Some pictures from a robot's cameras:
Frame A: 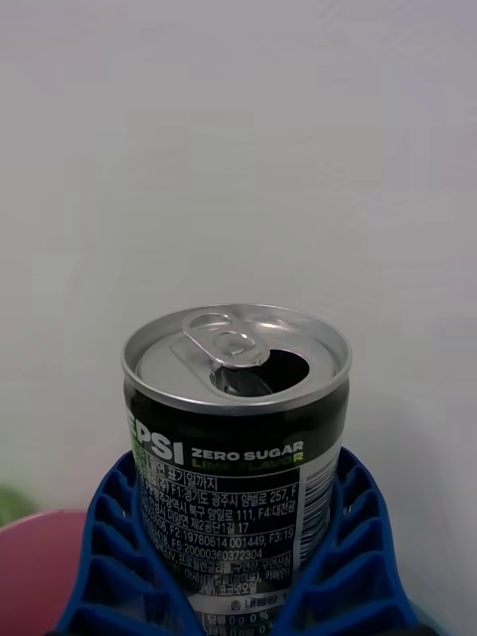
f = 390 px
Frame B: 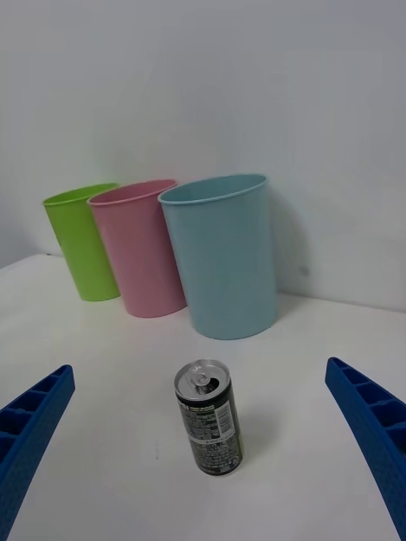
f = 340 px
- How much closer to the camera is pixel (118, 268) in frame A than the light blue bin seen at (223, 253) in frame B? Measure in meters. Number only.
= 0.238
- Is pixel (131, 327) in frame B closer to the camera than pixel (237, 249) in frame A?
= No
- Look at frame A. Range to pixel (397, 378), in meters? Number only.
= 0.182
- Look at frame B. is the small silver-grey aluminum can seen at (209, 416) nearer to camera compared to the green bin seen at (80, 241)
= Yes
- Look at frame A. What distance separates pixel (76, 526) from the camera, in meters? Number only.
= 0.288
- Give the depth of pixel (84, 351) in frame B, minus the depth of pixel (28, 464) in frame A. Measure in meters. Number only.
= 0.230
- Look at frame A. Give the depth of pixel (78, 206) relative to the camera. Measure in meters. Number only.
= 0.225
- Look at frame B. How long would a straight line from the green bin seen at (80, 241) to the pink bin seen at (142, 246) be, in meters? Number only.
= 0.180
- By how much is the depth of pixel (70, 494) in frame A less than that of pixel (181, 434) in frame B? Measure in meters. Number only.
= 0.059
